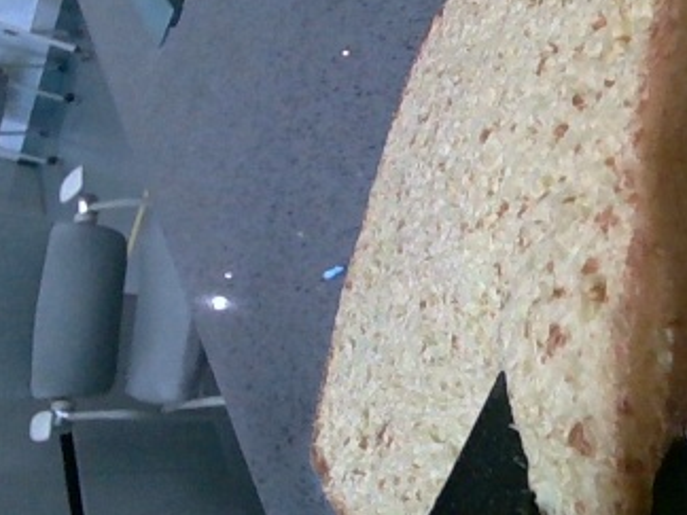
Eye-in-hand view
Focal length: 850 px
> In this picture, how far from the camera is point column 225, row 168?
0.57 metres.
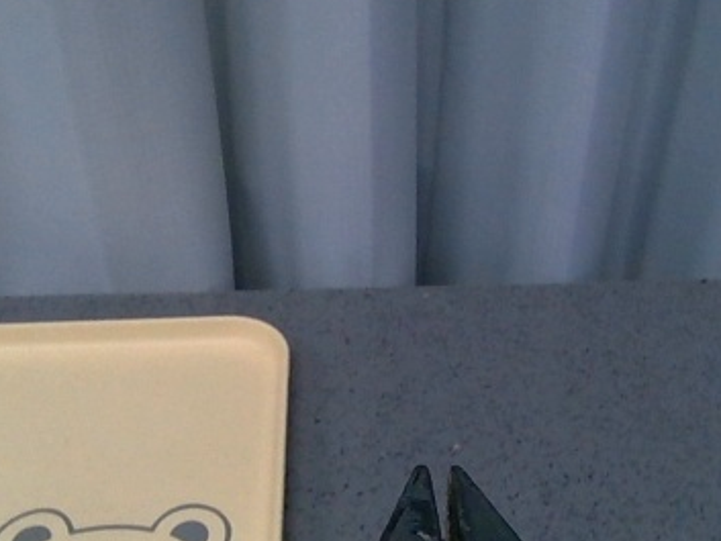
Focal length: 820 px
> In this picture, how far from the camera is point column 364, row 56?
0.42 metres.
